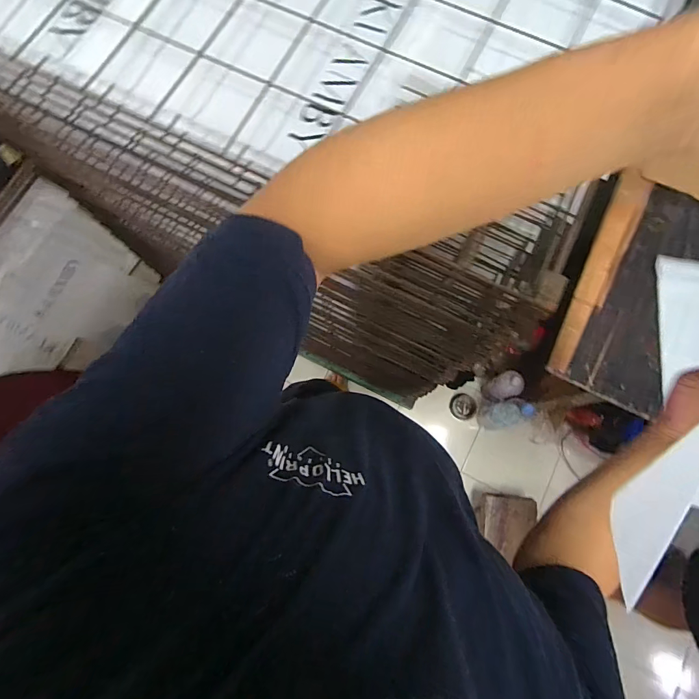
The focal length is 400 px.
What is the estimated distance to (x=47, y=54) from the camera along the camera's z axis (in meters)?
0.52

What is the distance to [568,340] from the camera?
0.76 meters

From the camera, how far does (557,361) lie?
0.76m

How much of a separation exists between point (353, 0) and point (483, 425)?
1260 mm

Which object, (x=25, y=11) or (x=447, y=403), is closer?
(x=25, y=11)

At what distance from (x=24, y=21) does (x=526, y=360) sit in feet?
4.53

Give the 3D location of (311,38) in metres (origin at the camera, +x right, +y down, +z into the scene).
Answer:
(-0.048, -0.397, 0.509)

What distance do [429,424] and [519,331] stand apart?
1.451 ft

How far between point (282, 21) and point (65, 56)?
29.0 cm

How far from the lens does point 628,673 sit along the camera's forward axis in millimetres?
1342

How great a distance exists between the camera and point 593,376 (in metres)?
0.75

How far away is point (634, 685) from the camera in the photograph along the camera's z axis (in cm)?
132.8

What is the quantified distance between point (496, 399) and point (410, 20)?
1206 millimetres

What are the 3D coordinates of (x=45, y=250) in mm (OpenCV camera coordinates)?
(-1204, -392, 1580)

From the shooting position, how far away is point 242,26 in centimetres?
53.0

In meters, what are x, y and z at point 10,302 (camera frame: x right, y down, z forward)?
(-1.297, -0.180, 1.529)

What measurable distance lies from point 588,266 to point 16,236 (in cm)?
182.1

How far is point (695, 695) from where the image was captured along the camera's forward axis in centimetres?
124.5

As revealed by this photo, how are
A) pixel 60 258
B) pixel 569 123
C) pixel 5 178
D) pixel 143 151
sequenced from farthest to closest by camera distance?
pixel 60 258
pixel 5 178
pixel 143 151
pixel 569 123

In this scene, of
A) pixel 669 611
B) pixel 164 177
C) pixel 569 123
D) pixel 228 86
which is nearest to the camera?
pixel 569 123

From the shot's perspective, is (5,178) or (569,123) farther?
(5,178)

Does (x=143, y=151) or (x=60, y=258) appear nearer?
(x=143, y=151)

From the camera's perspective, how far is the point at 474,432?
4.720 ft
